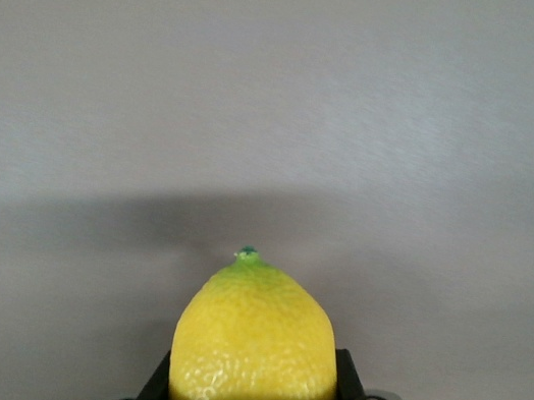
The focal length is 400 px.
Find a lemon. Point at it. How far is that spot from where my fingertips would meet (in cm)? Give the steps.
Where the fingertips would meet: pixel (258, 364), depth ≈ 16.4 cm
Lemon: pixel (254, 366), depth ≈ 11.2 cm
Forward = object depth − fingertip depth = 11.2 − 16.4 = -5.2 cm
Right of the fingertips ≈ 0.2 cm
Down from the fingertips ≈ -1.8 cm
Total distance = √(forward² + right² + down²) = √((-5.2)² + 0.2² + (-1.8)²) = 5.5 cm
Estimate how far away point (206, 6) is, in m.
0.20
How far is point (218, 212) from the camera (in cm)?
21.0
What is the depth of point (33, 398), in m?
0.22
